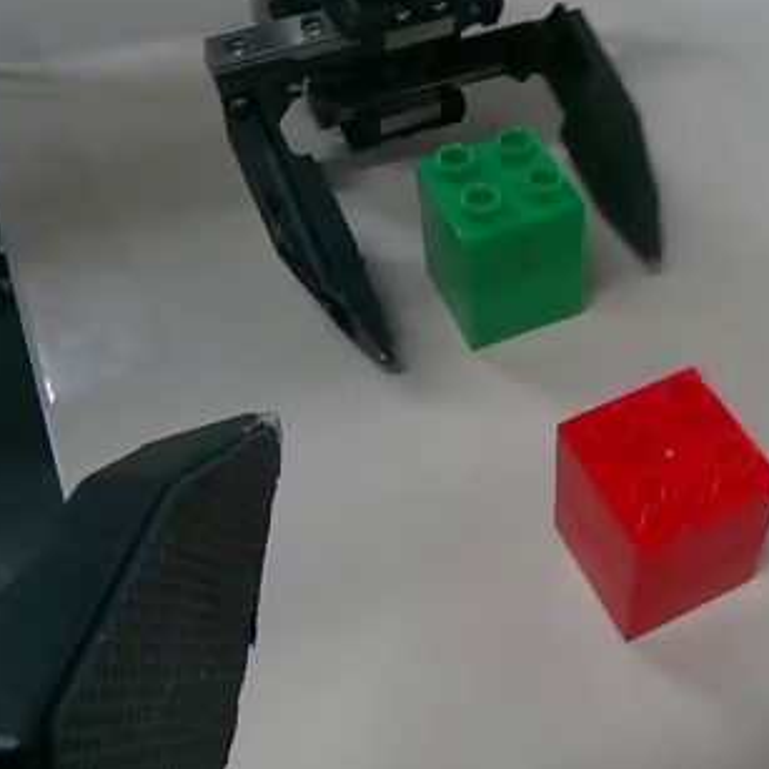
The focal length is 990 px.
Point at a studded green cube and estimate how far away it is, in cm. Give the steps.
Pixel: (504, 216)
Edges: (481, 145), (531, 328)
Size in the image = sqrt((531 - 481)^2 + (328 - 145)^2) = 190 px
Physical size: about 4.5 cm
Depth = focal length * physical size / size in the image = 990 * 4.5 / 190 = 23.4 cm
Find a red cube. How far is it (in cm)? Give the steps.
Pixel: (667, 487)
Edges: (618, 399), (715, 594)
Size in the image = sqrt((715 - 618)^2 + (594 - 399)^2) = 218 px
Physical size: about 4.2 cm
Depth = focal length * physical size / size in the image = 990 * 4.2 / 218 = 19.1 cm
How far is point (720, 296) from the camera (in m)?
0.250
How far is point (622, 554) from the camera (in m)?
0.176
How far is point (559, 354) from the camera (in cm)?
23.9
